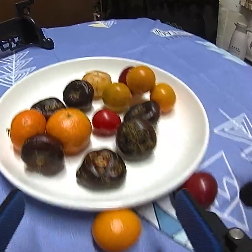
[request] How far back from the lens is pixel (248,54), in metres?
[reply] Roughly 1.315 m
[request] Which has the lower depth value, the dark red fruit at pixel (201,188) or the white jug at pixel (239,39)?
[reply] The dark red fruit
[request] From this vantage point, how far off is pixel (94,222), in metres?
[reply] Roughly 0.139 m
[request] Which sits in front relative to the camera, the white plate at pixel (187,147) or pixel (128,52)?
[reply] The white plate at pixel (187,147)
